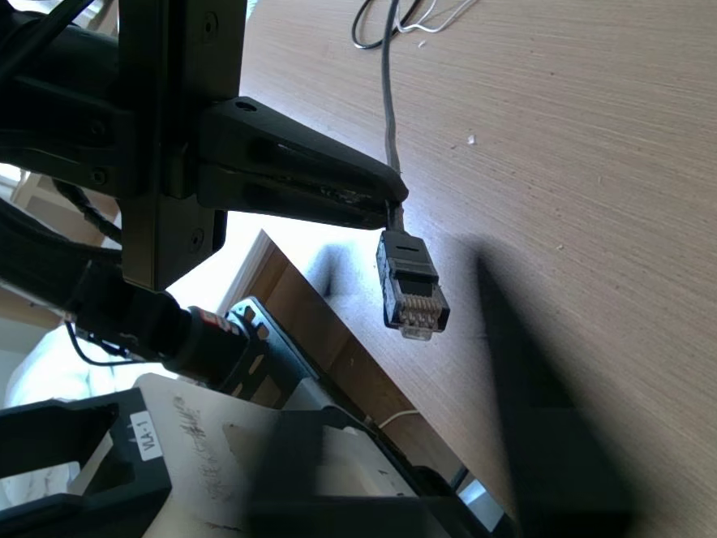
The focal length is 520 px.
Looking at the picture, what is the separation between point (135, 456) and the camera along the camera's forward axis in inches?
10.68

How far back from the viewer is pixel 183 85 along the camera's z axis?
6.62 inches

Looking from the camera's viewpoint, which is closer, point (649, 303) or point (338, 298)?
point (649, 303)

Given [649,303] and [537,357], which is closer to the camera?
[649,303]

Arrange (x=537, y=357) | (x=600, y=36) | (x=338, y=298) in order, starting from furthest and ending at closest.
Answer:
1. (x=338, y=298)
2. (x=600, y=36)
3. (x=537, y=357)

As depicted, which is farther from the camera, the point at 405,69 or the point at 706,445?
the point at 405,69

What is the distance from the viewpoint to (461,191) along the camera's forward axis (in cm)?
48.5

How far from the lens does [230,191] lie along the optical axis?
0.601 ft

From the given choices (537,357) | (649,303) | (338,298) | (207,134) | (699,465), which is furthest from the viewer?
(338,298)

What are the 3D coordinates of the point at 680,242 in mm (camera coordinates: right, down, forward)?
(201, -17, 327)

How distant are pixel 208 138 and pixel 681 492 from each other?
301 millimetres

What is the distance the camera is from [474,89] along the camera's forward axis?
518 millimetres

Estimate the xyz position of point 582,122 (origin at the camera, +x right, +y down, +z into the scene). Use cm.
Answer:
(17.5, -11.5, 41.0)

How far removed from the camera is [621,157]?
37.6 centimetres

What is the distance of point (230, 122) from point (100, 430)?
0.224 metres

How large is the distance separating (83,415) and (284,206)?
20.7 centimetres

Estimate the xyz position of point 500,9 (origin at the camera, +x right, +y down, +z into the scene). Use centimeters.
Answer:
(14.1, -26.1, 52.6)

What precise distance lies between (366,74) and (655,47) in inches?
14.81

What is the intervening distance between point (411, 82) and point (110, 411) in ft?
1.527

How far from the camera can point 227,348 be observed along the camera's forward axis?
64.7 centimetres

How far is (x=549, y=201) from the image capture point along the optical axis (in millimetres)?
410

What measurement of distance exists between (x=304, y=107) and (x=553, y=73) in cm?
42.7

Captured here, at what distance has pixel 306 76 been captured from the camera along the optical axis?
2.679 ft
